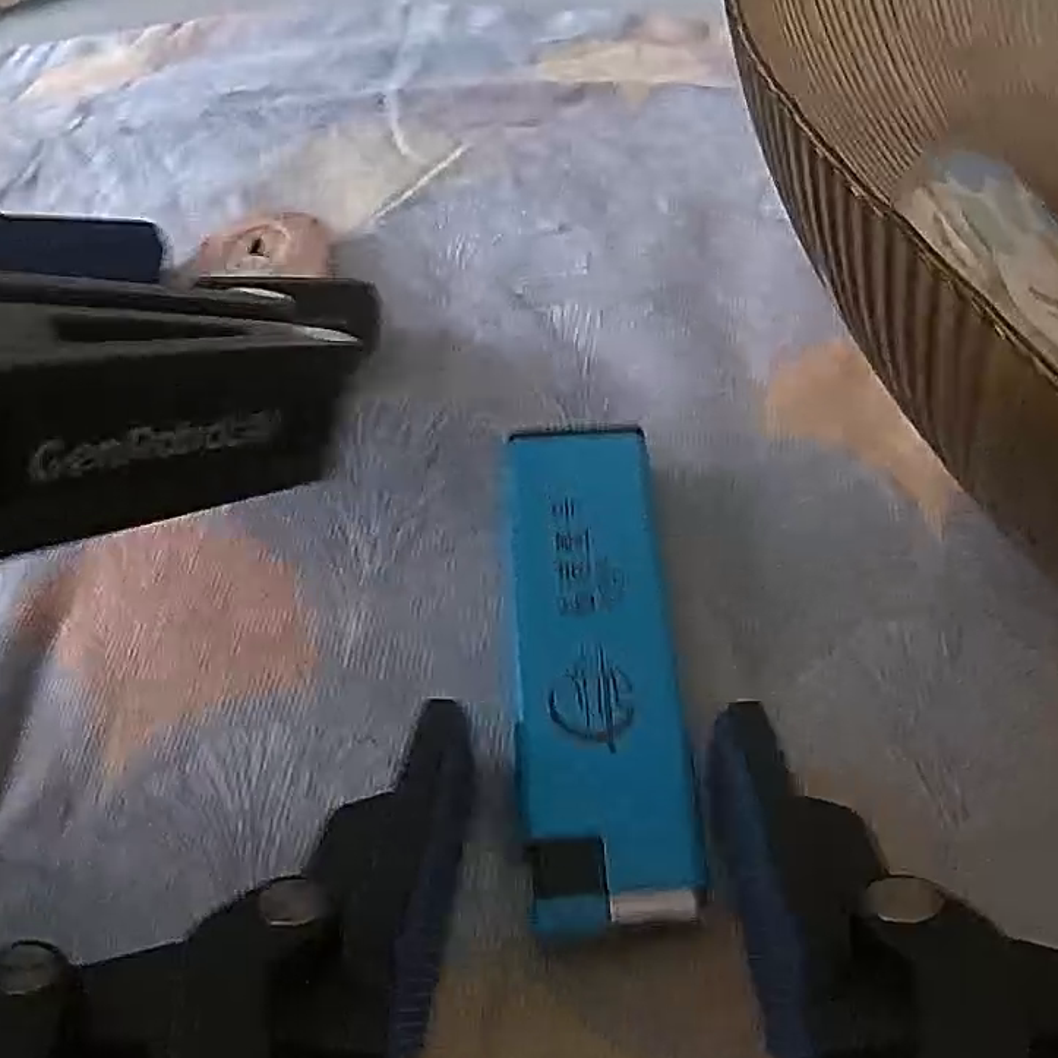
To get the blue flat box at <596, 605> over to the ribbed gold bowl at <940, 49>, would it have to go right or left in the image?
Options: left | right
right
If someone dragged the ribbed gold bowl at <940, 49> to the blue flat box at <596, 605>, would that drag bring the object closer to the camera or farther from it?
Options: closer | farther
closer
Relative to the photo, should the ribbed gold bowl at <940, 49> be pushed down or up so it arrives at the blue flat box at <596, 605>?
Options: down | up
down
